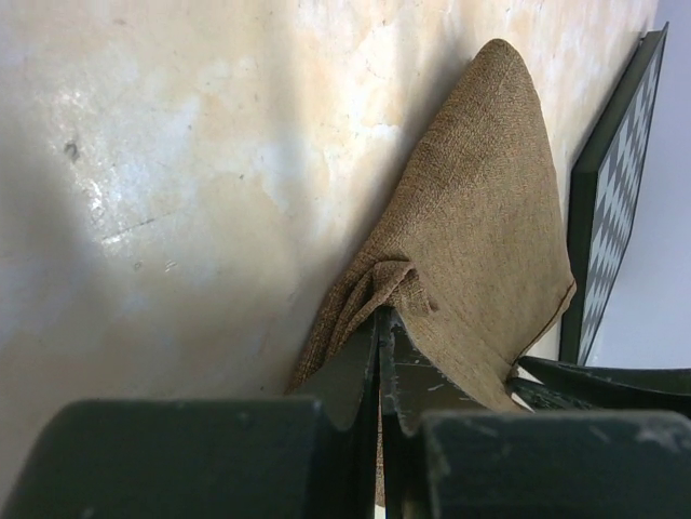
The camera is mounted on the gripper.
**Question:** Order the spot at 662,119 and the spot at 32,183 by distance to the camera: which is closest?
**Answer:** The spot at 32,183

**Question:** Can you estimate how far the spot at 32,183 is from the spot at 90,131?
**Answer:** Approximately 12 mm

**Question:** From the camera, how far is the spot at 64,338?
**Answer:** Approximately 81 mm

